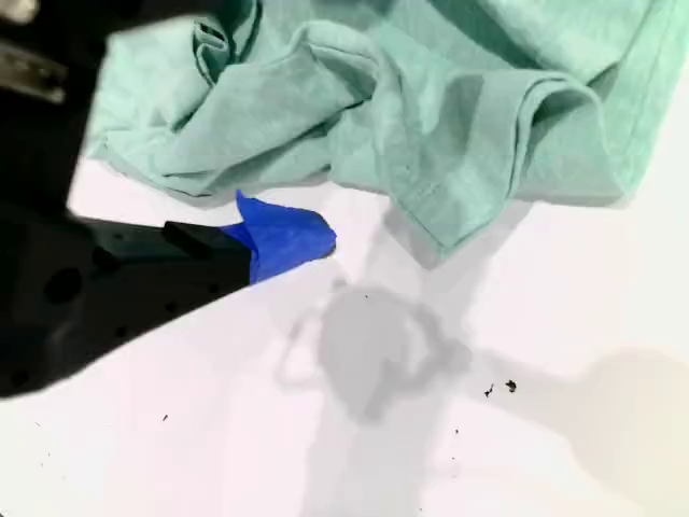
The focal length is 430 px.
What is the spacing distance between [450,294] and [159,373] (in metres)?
0.170

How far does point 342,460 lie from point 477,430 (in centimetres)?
6.2

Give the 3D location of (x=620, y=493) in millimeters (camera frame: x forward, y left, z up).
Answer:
(116, -75, -64)

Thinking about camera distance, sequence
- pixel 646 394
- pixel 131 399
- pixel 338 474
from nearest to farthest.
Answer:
1. pixel 646 394
2. pixel 338 474
3. pixel 131 399

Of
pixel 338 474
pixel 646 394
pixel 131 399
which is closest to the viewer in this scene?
pixel 646 394

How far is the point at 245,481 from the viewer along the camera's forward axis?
207 millimetres

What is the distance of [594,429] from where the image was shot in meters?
0.121

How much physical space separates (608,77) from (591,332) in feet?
0.231

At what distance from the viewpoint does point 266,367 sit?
0.655ft

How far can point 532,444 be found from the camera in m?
0.131

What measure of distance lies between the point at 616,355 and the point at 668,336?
13 millimetres

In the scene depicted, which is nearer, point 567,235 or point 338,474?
point 567,235

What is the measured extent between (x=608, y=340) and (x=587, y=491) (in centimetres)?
4.4

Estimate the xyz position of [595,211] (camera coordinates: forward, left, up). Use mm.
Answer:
(123, -72, 15)

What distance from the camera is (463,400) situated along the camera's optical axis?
14.6cm

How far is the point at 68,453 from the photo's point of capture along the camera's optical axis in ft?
0.889

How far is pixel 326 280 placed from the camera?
18.2 centimetres

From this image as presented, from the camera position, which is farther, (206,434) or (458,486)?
(206,434)

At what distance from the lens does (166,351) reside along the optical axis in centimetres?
23.0

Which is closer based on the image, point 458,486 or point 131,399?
point 458,486

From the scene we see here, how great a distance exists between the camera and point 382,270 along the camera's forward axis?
0.544 ft

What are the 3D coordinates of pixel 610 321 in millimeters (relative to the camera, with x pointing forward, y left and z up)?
(119, -74, -16)
